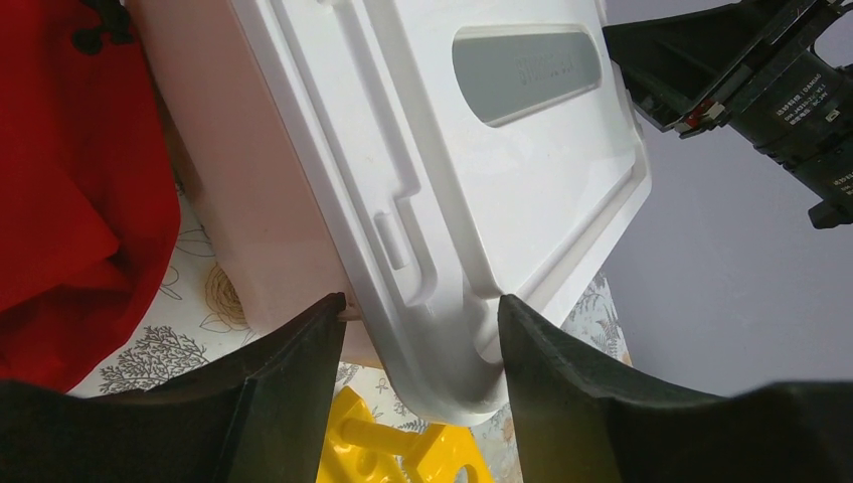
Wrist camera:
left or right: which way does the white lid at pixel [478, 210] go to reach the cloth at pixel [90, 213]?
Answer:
Left
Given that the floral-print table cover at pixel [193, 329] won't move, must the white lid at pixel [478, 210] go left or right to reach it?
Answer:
Left
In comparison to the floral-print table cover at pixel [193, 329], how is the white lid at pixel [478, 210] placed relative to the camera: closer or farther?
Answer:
Closer
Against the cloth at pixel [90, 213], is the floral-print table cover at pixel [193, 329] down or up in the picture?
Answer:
Down
